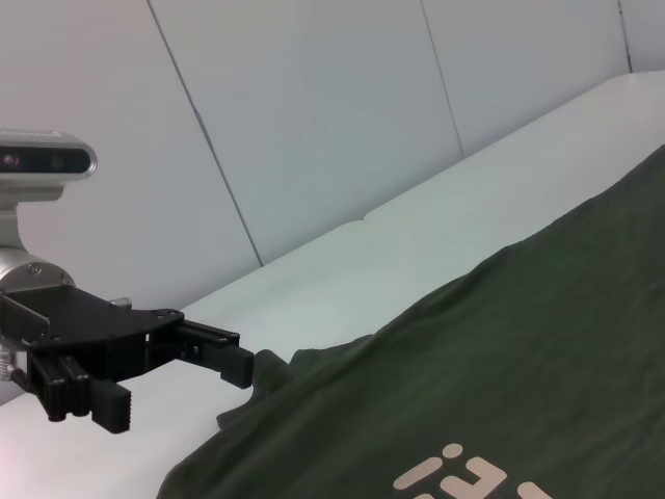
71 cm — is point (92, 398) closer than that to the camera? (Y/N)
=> Y.
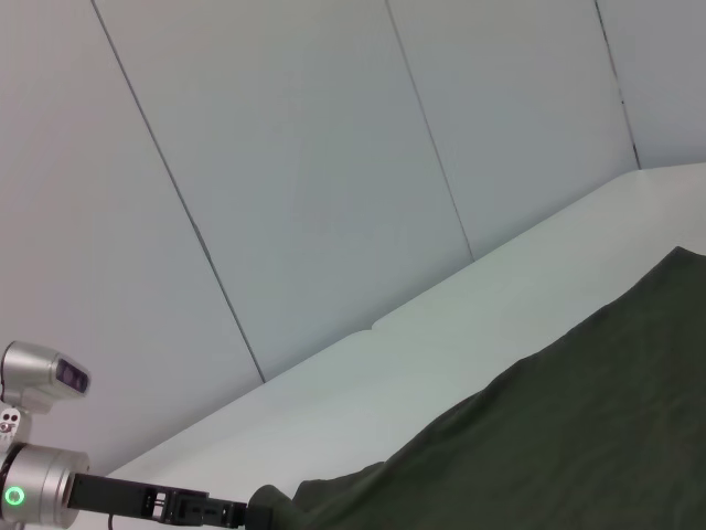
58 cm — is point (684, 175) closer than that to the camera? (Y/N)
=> N.
